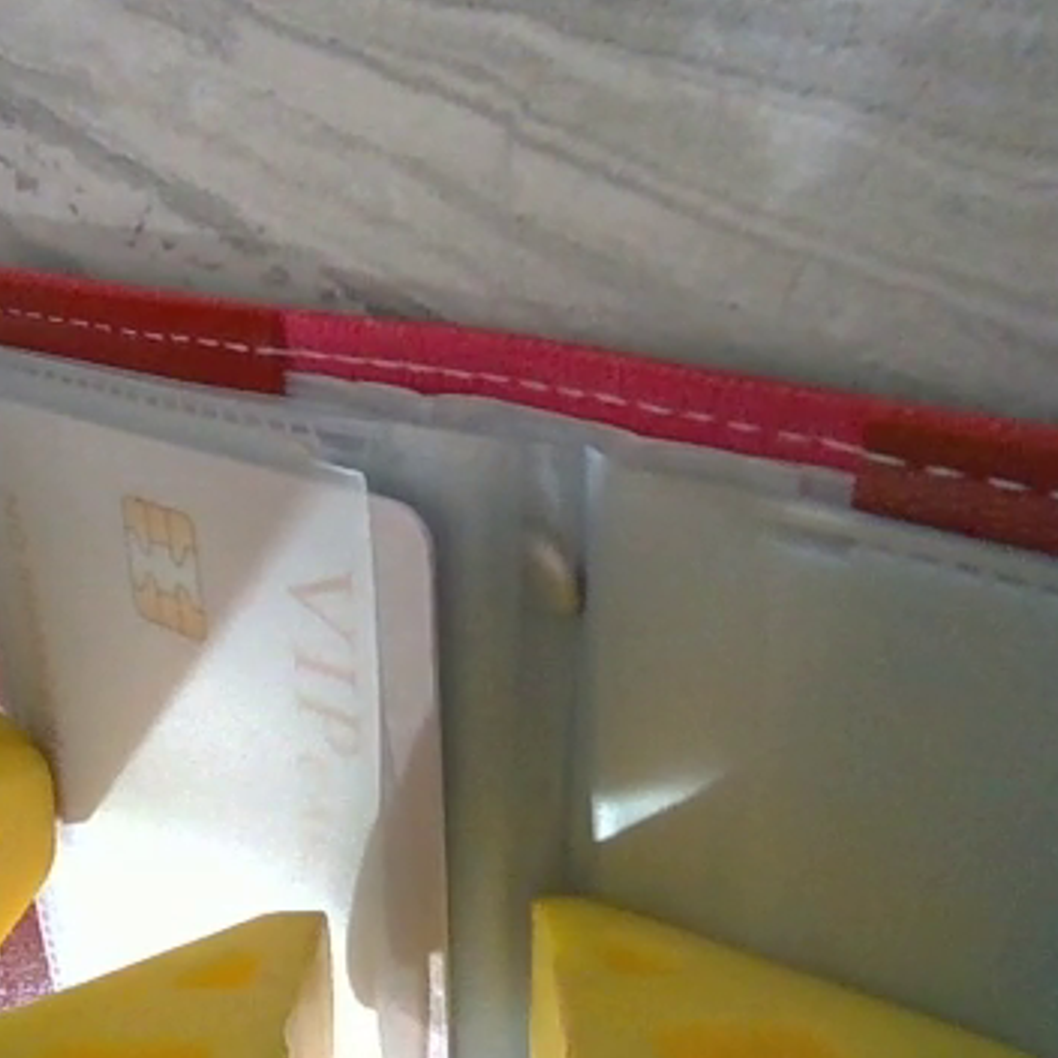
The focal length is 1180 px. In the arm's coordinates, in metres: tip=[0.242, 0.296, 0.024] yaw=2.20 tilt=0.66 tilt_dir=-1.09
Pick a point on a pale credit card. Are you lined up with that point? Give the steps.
Pale credit card: at (208, 620)
Going straight down, the gripper lands at: (438, 950)
Offset right in the picture ~ -0.022 m
Offset up in the picture ~ 0.024 m
Picture right, in the arm's axes = (cos(yaw), sin(yaw)) = (cos(2.20), sin(2.20)) = (-0.589, 0.808)
Picture up, in the arm's axes = (-sin(yaw), cos(yaw)) = (-0.808, -0.589)
Move = offset right * picture right + offset up * picture up = -0.022 * (-0.589, 0.808) + 0.024 * (-0.808, -0.589) = (-0.006, -0.032) m
Goal = tip + move = (0.242, 0.296) + (-0.006, -0.032) = (0.236, 0.264) m
Length of the move = sqrt((-0.006)**2 + (-0.032)**2) = 0.033 m
Lined up (within 0.02 m)? 0.033 >= 0.02, so no
